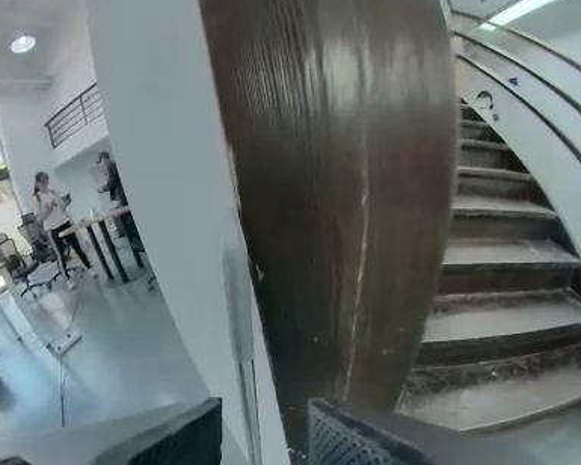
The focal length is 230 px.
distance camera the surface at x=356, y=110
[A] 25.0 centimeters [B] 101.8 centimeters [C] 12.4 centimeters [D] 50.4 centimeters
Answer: [C]
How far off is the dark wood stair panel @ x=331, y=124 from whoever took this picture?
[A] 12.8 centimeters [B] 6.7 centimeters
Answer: [A]
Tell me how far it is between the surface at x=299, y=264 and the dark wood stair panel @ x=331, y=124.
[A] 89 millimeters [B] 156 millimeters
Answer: [A]
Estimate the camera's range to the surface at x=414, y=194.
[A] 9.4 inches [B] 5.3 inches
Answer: [B]
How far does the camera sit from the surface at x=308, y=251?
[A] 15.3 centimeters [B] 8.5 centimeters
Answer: [A]
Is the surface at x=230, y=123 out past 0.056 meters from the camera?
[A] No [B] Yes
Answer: [B]
